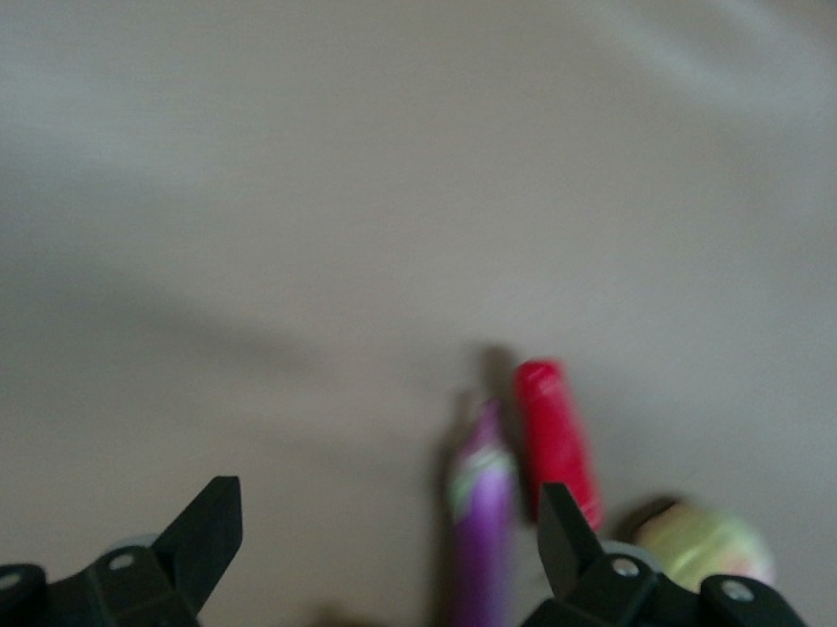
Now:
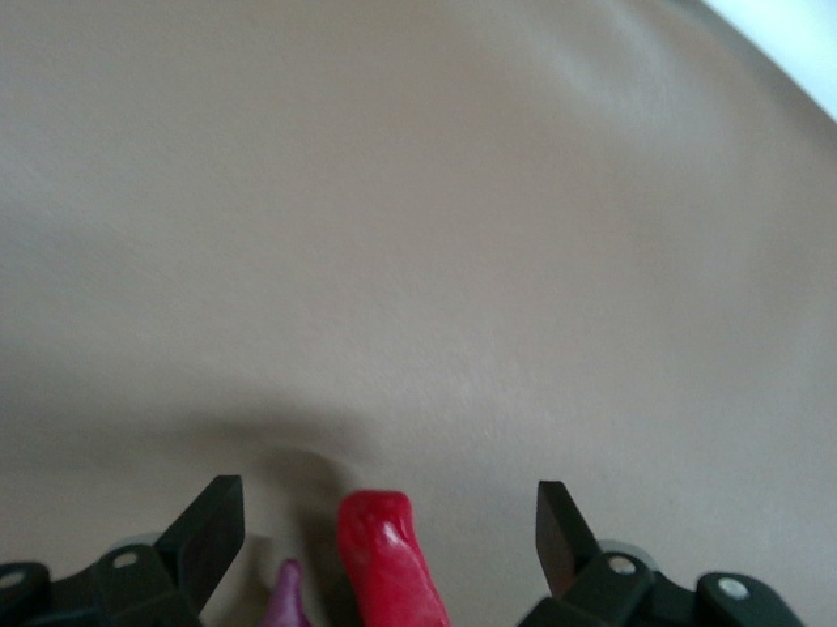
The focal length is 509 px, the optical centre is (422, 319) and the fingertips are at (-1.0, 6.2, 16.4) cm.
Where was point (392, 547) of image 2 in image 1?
[549, 392]
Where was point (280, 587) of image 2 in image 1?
[481, 418]
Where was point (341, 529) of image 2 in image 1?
[517, 382]
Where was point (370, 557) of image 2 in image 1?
[537, 397]
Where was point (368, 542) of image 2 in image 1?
[533, 391]
